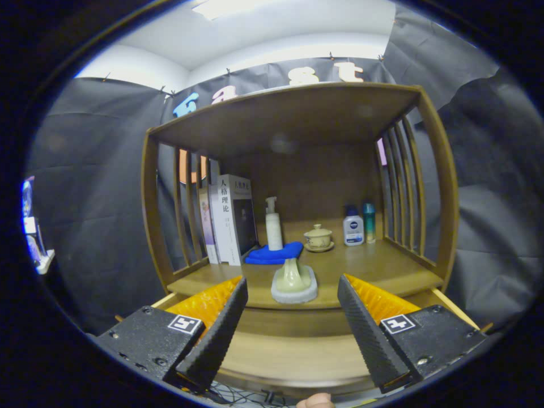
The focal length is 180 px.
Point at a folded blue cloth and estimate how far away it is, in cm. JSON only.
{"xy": [275, 253], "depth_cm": 46.9}
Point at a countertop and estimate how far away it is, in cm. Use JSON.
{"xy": [381, 266], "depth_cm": 34.6}
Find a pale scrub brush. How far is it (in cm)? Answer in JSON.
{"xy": [294, 282], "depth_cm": 25.8}
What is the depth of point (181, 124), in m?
0.285
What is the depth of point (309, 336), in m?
0.222
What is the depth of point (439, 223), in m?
0.700
